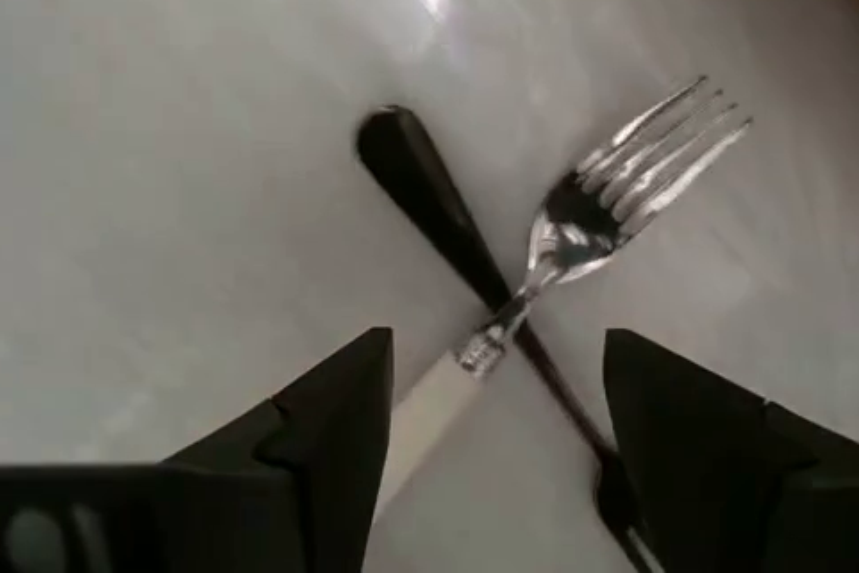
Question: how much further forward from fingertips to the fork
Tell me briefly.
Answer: Roughly 5.5cm.

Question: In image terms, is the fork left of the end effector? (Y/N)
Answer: N

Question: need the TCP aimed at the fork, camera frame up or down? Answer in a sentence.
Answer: It's up.

